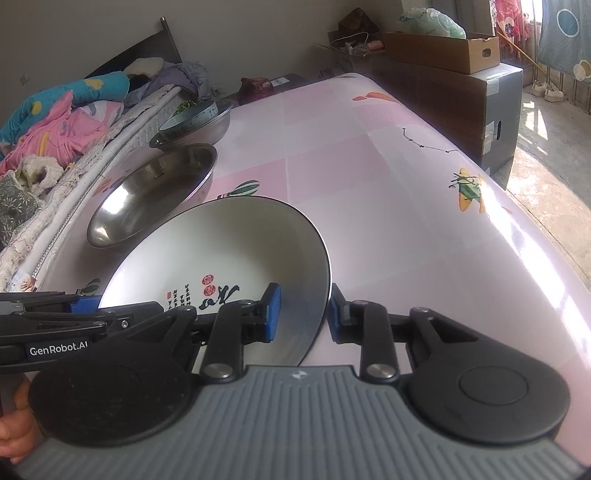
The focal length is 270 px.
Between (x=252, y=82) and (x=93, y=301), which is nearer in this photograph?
(x=93, y=301)

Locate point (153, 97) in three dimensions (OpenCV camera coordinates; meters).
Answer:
(-0.749, -0.653, 1.162)

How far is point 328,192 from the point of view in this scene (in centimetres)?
25.8

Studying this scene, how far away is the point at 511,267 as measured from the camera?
0.474 feet

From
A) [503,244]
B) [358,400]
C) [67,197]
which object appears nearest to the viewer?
[358,400]

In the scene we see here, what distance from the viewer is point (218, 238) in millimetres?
210

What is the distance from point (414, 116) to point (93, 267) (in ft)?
1.600

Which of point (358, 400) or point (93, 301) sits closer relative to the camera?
point (358, 400)

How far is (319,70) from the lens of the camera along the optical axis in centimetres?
181.6

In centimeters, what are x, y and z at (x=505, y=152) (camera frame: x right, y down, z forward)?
(84.9, -30.0, 88.1)

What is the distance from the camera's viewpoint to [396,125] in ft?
1.052

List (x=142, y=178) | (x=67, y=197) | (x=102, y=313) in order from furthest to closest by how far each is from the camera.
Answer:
(x=67, y=197)
(x=142, y=178)
(x=102, y=313)

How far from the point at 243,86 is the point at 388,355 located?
2.439 ft

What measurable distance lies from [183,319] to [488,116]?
38.78 inches

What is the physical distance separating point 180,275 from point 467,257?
0.213 meters

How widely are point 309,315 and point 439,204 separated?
14.1 cm

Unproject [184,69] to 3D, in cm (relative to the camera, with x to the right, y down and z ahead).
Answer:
(-72.3, -97.8, 142.9)

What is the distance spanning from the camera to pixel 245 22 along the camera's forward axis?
1.521m

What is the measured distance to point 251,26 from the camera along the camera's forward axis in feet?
5.065

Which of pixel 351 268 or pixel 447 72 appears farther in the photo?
pixel 447 72

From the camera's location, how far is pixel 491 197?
194 mm

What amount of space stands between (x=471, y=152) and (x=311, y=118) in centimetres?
73.1

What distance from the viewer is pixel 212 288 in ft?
0.624
